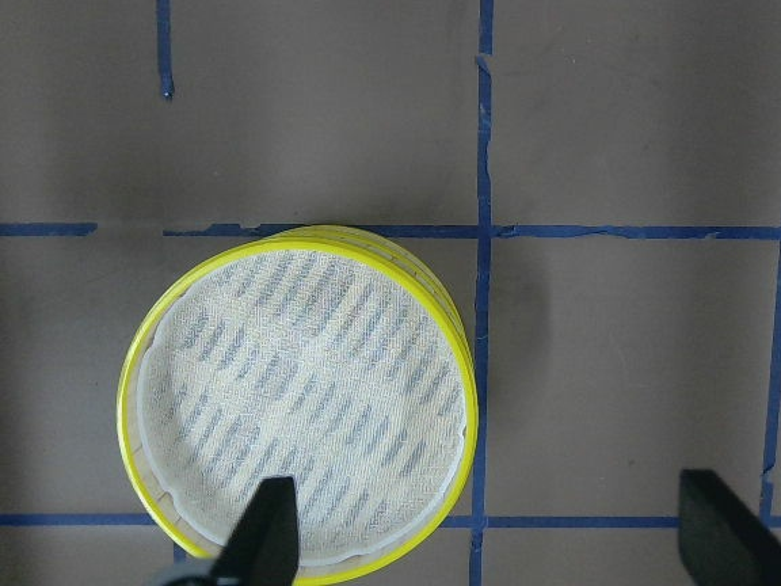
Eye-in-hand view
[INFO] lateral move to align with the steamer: 10.6 cm to the left.
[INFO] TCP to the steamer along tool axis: 25.4 cm.
